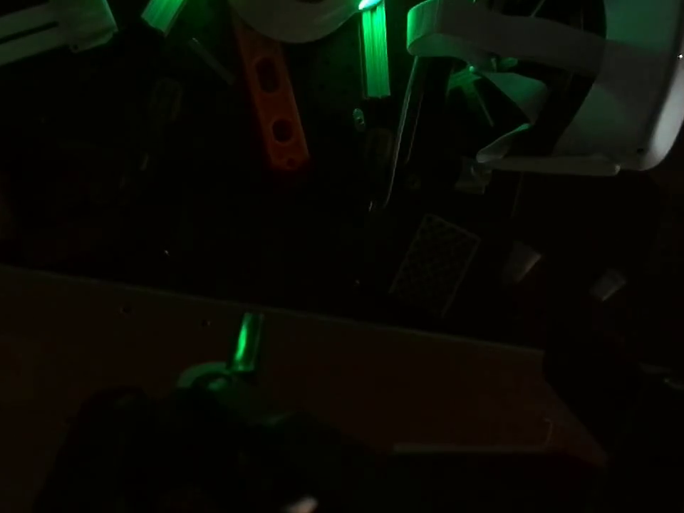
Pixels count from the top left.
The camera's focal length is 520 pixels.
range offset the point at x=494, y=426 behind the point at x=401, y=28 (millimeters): 94
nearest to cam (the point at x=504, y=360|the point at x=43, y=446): point at x=43, y=446
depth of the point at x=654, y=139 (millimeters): 447
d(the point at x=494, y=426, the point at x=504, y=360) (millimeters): 85
